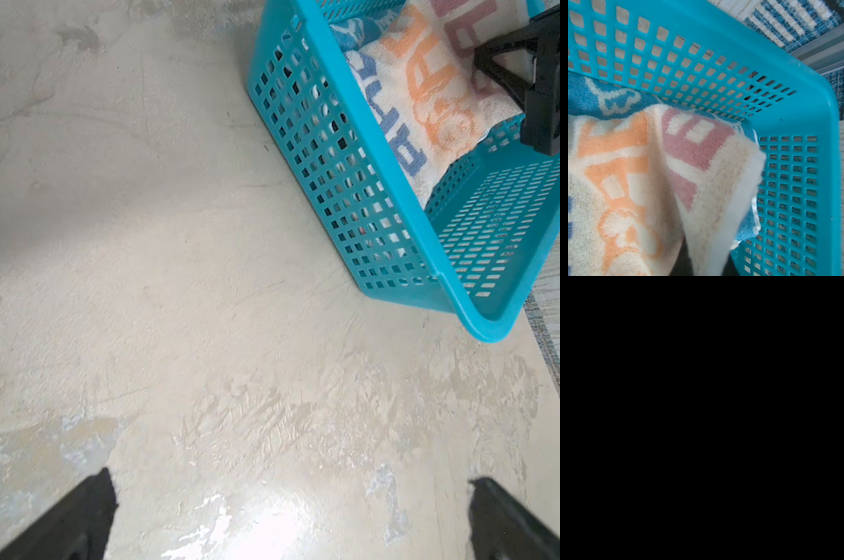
The teal basket at pixel x=354, y=209 is at a depth of 25 centimeters.
The point at x=150, y=550 is at a depth of 20 centimeters.
The point at x=450, y=353 is at a depth of 36 centimeters.
The point at x=75, y=501 is at a depth of 8 centimeters.
The point at x=88, y=30 is at a depth of 23 centimeters.
The point at x=356, y=541 is at a depth of 27 centimeters.
The point at x=457, y=439 lies at roughly 35 centimeters from the camera.
Seen from the camera, the point at x=521, y=454 lies at a depth of 40 centimeters.
